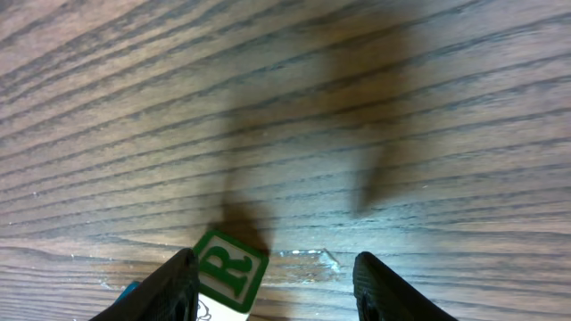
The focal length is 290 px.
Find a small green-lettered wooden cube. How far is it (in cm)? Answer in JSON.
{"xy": [233, 263], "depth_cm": 11.5}
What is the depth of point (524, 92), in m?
0.081
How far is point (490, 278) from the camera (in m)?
0.108
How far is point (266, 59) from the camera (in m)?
0.092
